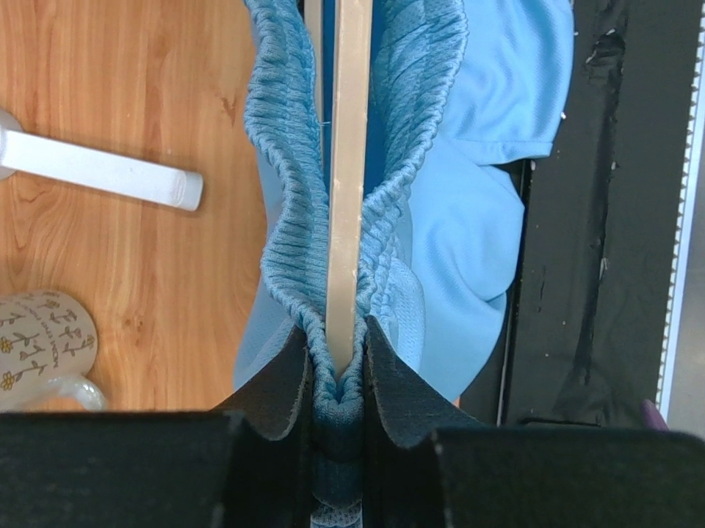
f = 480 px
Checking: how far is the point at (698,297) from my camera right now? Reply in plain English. From the lens, the point at (698,297) is about 38cm away.
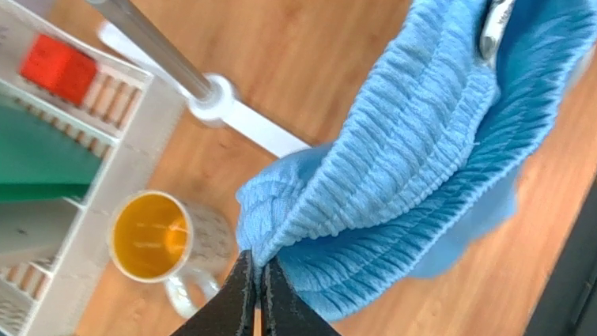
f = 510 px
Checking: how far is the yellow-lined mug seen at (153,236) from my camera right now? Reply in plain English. From the lens, the yellow-lined mug seen at (153,236) is about 53cm away.
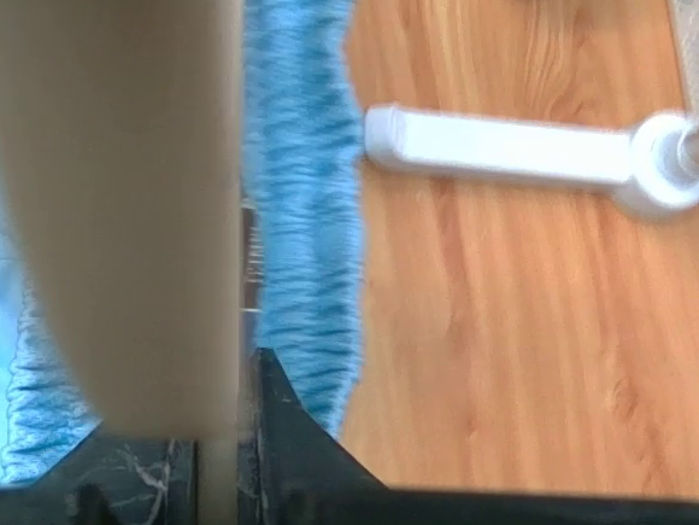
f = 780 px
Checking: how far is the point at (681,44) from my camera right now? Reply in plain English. From the lens, the point at (681,44) is about 53cm away.
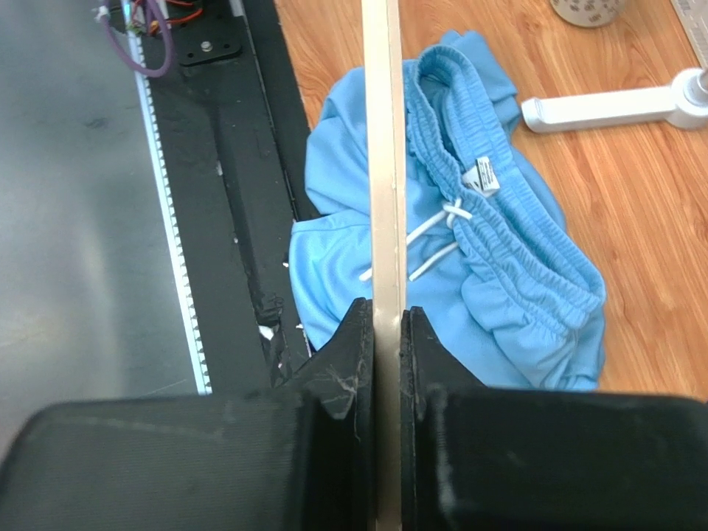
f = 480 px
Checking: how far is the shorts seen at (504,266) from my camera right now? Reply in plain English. From the lens, the shorts seen at (504,266) is about 40cm away.
